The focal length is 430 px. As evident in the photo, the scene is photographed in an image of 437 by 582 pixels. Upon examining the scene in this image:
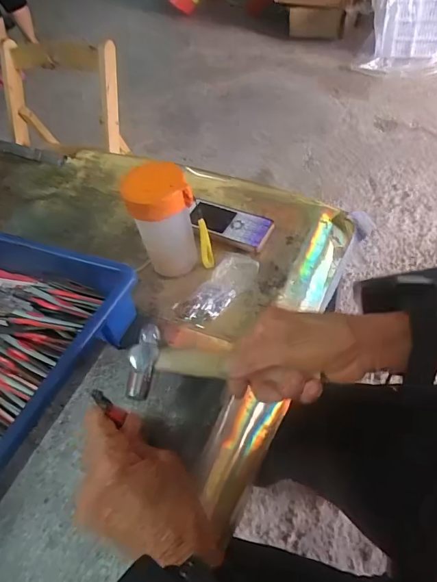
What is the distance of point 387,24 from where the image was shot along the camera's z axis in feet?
5.839

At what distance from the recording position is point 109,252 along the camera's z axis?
582 mm

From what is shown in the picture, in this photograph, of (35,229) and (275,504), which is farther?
(275,504)

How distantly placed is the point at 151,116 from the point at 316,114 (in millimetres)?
666

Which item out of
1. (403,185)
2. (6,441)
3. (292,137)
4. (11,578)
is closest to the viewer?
(11,578)

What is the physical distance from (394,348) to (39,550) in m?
0.296

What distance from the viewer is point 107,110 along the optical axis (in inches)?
43.09

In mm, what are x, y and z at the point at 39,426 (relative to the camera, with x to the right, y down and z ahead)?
(-156, 118, 374)

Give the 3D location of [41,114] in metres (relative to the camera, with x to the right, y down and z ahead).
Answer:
(-0.709, -0.709, 1.722)

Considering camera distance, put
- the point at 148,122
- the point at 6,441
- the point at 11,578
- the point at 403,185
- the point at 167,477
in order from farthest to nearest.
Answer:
the point at 148,122 > the point at 403,185 > the point at 6,441 > the point at 11,578 > the point at 167,477

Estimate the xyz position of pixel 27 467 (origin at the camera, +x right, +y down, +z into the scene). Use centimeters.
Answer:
(-15.7, 14.5, 35.4)

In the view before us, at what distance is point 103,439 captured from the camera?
26.5cm

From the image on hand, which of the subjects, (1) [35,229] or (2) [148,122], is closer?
(1) [35,229]

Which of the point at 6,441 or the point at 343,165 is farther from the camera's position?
the point at 343,165

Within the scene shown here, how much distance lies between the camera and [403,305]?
32.5cm

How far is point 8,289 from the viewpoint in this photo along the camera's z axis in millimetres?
555

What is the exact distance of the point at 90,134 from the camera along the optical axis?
6.015ft

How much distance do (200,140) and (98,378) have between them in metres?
1.339

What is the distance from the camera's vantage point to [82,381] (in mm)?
399

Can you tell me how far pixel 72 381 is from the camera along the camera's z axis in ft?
1.311

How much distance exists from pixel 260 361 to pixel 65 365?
0.202 meters

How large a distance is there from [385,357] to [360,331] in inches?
1.08

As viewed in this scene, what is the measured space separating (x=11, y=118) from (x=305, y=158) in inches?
37.04
